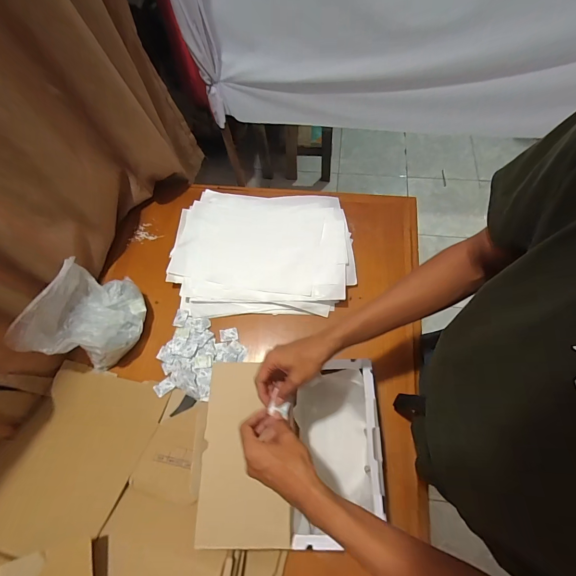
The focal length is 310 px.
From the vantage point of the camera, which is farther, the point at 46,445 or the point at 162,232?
the point at 162,232

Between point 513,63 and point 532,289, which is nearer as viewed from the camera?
point 532,289

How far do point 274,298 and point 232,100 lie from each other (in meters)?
0.69

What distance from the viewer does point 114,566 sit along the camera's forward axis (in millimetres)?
481

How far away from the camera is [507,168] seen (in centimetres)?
35.6

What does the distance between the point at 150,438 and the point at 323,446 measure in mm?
337

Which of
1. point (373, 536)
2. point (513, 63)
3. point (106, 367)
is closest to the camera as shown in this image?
point (373, 536)

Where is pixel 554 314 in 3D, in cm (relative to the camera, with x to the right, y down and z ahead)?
(21.6, 2.1, 24.7)

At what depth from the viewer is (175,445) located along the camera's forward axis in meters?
0.60

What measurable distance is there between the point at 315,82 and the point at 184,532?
1150mm

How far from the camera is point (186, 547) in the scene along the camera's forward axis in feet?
1.66

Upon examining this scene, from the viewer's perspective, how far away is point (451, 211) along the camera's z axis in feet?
5.76

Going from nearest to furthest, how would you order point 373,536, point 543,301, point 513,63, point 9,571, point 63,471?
point 543,301 < point 373,536 < point 9,571 < point 63,471 < point 513,63

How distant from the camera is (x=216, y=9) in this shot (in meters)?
0.87

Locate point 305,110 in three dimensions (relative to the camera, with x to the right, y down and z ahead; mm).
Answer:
(57, -566, 995)

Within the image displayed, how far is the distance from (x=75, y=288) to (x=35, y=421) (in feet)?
0.92

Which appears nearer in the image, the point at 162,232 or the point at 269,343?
the point at 269,343

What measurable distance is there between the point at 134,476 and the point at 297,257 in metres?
0.55

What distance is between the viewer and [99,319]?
657 millimetres

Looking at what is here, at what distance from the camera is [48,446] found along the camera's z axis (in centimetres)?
60.3

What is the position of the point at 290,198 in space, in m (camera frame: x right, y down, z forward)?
(0.008, -0.237, 0.825)

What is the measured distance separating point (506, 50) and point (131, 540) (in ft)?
4.45

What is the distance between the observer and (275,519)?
487 millimetres
